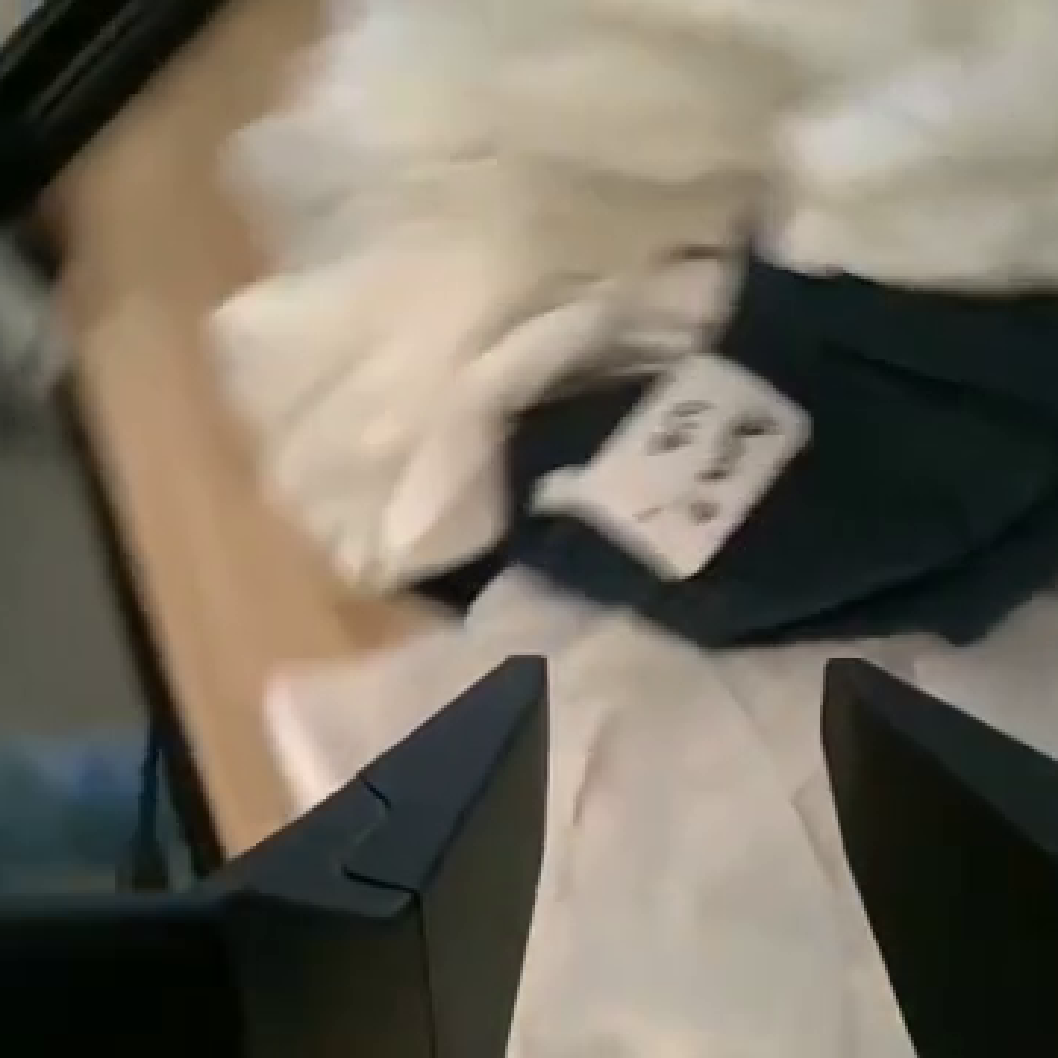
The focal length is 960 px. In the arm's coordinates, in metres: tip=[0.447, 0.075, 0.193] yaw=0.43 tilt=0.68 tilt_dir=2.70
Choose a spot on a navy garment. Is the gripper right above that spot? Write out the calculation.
Navy garment: at (971, 468)
Spot straight below the gripper: (937, 681)
Offset right in the picture ≈ 0.021 m
Offset up in the picture ≈ 0.045 m
Picture right, in the arm's axes = (cos(yaw), sin(yaw)) = (cos(0.43), sin(0.43)) = (0.909, 0.417)
Picture up, in the arm's axes = (-sin(yaw), cos(yaw)) = (-0.417, 0.909)
Move = offset right · picture right + offset up · picture up = 0.021 · (0.909, 0.417) + 0.045 · (-0.417, 0.909) = (0.000, 0.050) m
New position = tip + move = (0.447, 0.075) + (0.000, 0.050) = (0.447, 0.125) m
Length of the move = √(0.000² + 0.050²) = 0.050 m
Lined up (within 0.02 m)? 0.050 ≥ 0.02, so no
